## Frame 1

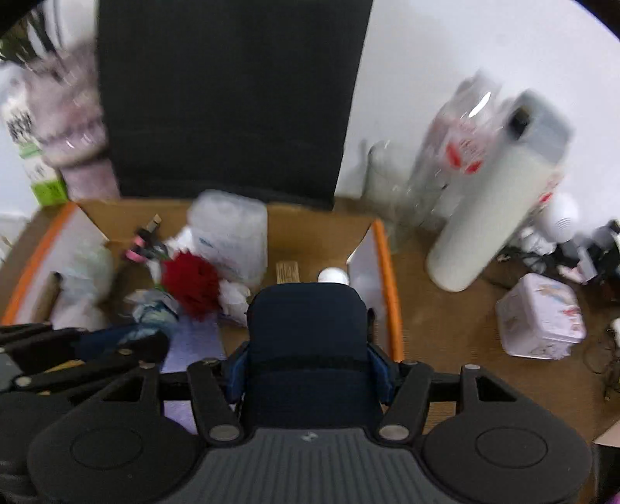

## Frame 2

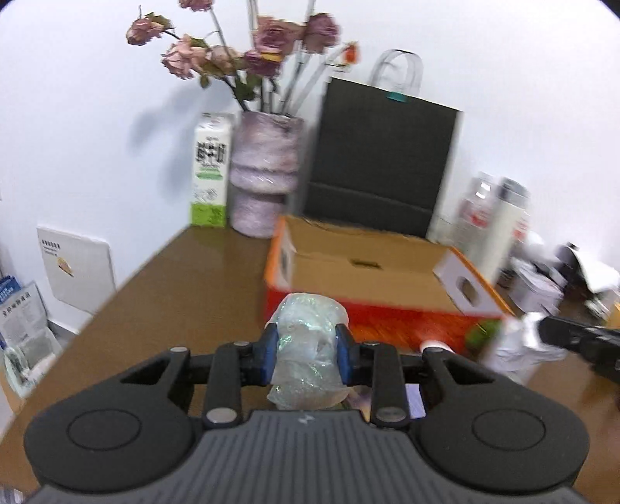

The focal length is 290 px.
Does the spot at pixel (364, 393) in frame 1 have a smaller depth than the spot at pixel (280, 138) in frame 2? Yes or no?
Yes.
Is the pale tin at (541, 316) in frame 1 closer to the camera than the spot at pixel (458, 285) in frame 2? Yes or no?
Yes.
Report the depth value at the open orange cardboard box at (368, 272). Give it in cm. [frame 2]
Approx. 51.2cm.
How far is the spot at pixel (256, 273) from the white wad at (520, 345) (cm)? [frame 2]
Approx. 39.1cm.
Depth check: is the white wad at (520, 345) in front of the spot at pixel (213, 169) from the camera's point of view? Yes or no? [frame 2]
Yes.
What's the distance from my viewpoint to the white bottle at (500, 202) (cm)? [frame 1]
Approx. 20.8cm.
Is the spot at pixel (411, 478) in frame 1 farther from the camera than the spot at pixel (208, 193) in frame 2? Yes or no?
No.
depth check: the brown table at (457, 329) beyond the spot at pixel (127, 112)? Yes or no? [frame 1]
Yes.
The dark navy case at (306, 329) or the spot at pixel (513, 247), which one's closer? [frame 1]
The dark navy case at (306, 329).
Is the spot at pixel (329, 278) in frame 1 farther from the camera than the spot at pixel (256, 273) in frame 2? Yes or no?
No.
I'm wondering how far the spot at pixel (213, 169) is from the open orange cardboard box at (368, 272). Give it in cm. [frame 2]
Approx. 35.5cm.
